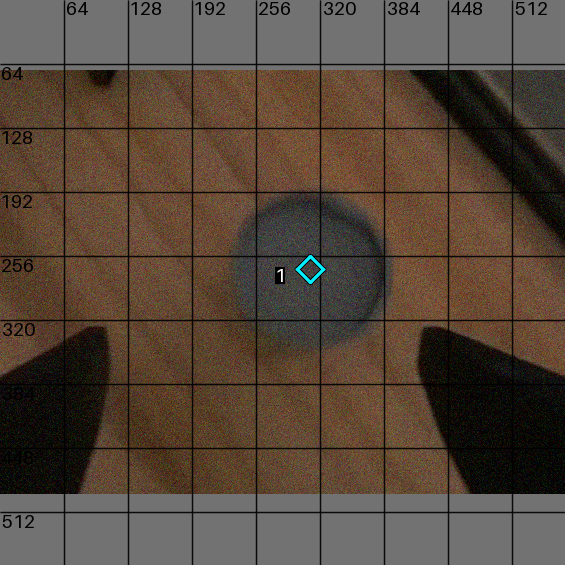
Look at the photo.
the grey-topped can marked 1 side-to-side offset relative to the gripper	Right: 2.5 centimetres
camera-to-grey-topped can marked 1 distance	21.1 centimetres
